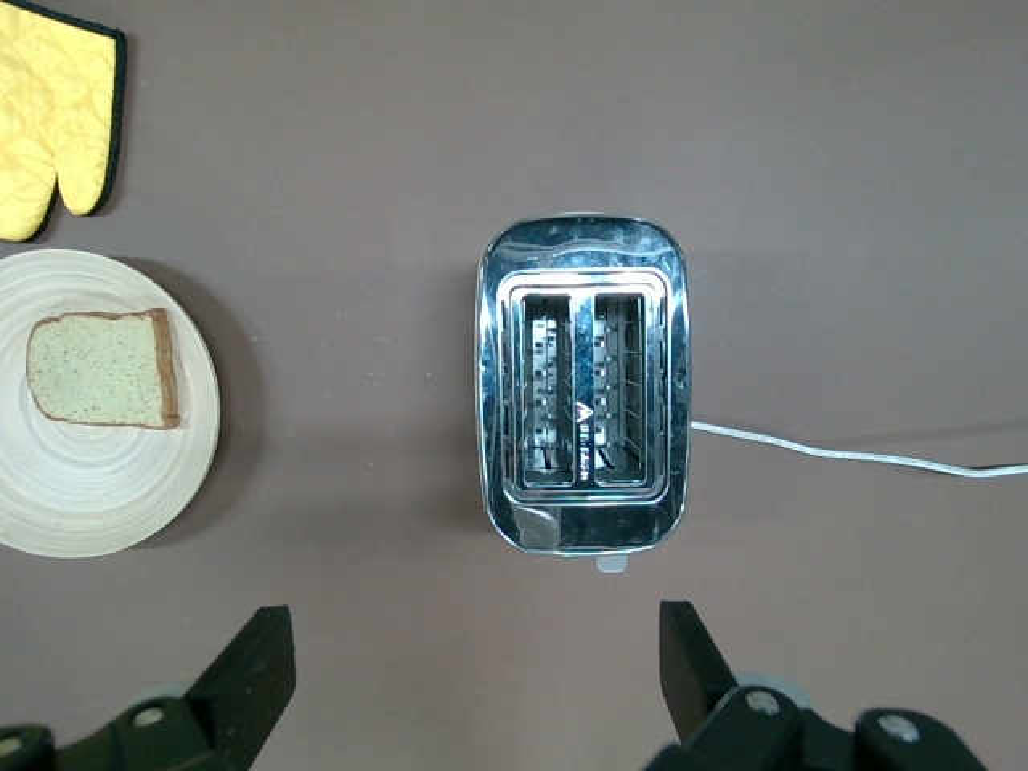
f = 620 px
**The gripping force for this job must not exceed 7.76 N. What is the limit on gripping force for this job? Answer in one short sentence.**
The gripping force must not exceed 7.76 N.

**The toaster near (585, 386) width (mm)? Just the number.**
156

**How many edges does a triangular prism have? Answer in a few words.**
Nine edges

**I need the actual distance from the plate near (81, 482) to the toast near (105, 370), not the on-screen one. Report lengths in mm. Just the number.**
127

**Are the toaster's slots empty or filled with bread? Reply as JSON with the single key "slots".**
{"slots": "empty"}

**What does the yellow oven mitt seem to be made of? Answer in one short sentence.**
It seems to be made of fabric.

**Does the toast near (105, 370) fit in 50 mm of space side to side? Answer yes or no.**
no

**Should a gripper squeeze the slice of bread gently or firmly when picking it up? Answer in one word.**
Gently

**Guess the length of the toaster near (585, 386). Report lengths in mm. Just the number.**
247

